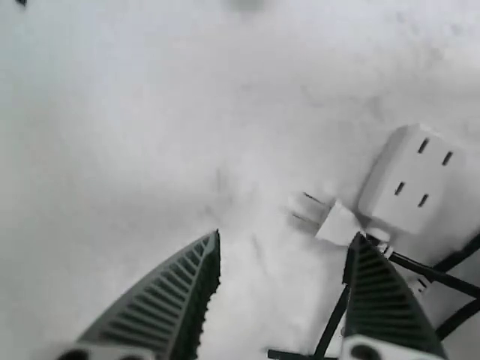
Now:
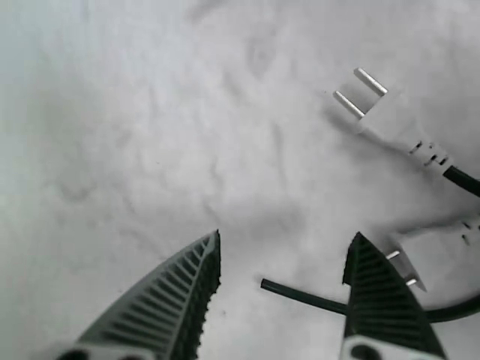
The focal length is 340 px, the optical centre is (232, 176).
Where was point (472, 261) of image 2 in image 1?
hidden
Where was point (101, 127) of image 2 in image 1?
[116, 264]
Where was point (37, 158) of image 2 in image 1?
[73, 294]
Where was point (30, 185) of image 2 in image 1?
[73, 314]
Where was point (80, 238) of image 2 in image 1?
hidden
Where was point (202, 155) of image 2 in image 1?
hidden
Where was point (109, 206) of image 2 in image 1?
hidden
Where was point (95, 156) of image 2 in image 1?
[117, 285]
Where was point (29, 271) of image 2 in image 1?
out of view
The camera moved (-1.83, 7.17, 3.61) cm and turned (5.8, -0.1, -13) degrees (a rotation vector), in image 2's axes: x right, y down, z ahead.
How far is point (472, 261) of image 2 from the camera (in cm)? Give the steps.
Same point in image 1: hidden, so can't triangulate
Depth ≈ 12.6 cm
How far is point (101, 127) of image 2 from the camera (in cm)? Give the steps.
Same point in image 1: (116, 264)
Lens distortion: small
With the camera's turn undone = (116, 264) rotated by (-5.8, 0.1, 13) degrees = (92, 272)
Parallax in y = 272 - 127 = 145 px
Pixels from centre = 272 - 176 = 96 px
Depth = (focal length · move down - pixels from centre · move ahead) / parallax = (340 · 7.17 - 96 · 3.61) / 145 = (2437.8 - 346.56) / 145 = 2091.24 / 145 = 14.4 cm
